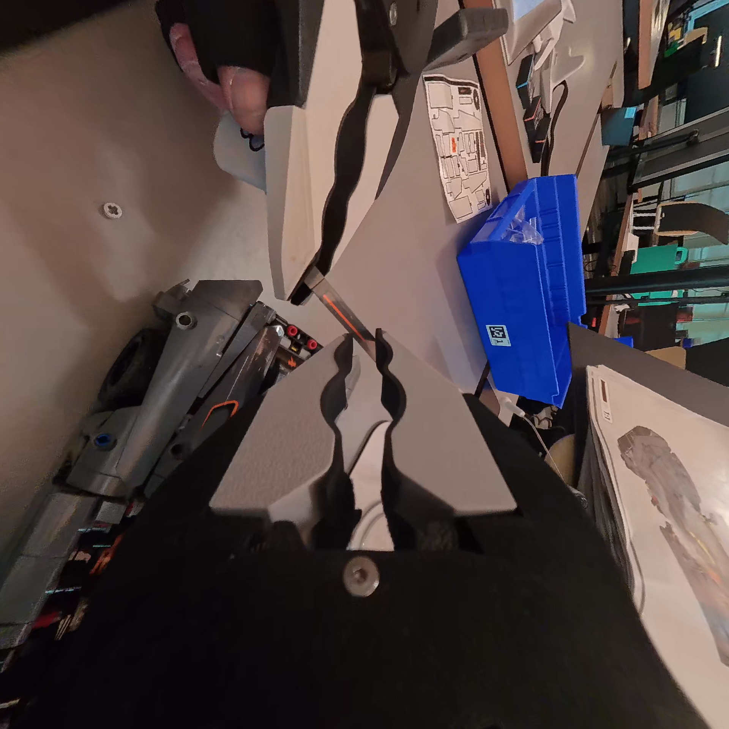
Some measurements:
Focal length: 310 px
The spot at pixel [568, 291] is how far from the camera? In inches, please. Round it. 22 in
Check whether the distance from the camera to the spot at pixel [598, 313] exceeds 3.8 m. No
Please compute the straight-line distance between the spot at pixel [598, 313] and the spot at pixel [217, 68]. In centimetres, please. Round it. 278 cm
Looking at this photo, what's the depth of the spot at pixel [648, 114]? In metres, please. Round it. 3.08 m
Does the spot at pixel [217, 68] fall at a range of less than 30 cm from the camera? Yes
